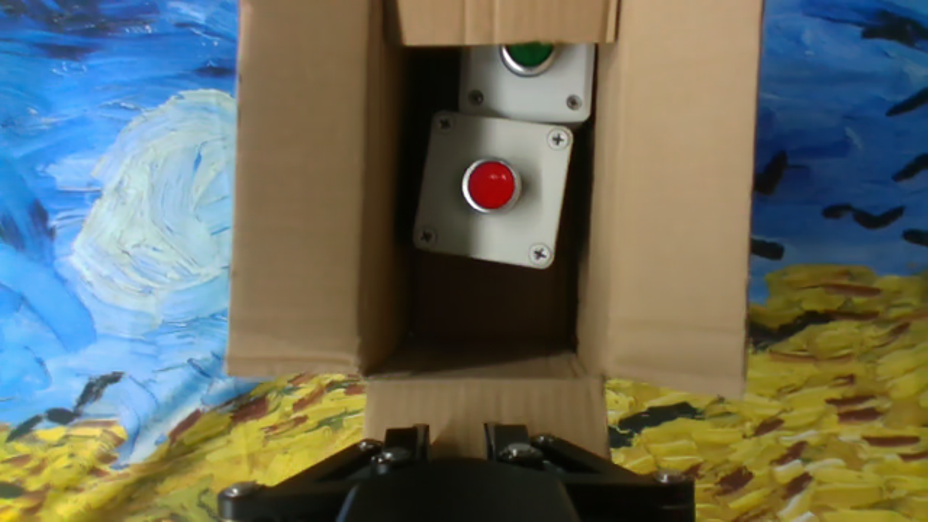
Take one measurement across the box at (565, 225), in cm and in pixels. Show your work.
Real size ~ 20.2 cm
Edges: (235, 212), (748, 233)
Size in the image = sqrt((748 - 235)**2 + (233 - 212)**2) = 513 px
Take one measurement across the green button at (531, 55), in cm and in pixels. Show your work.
Real size ~ 2.0 cm
Edges: (509, 55), (550, 55)
Size in the image = 550 - 509 = 41 px
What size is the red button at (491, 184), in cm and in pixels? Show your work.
Real size ~ 2.6 cm
Edges: (463, 188), (516, 182)
Size in the image = sqrt((516 - 463)**2 + (188 - 182)**2) = 53 px
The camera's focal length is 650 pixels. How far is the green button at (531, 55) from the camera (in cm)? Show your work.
Distance = focal length * real size / size in the image = 650 * 2.0 / 41 = 31.7 cm
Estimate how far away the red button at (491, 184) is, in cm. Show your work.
Distance = focal length * real size / size in the image = 650 * 2.6 / 53 = 31.9 cm
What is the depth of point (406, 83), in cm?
35.0
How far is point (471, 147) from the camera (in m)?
0.34
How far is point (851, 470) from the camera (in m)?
0.41
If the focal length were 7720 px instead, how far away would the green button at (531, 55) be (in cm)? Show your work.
Distance = focal length * real size / size in the image = 7720 * 2.0 / 41 = 376.6 cm
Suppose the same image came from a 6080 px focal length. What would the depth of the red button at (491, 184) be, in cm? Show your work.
Distance = focal length * real size / size in the image = 6080 * 2.6 / 53 = 298.3 cm
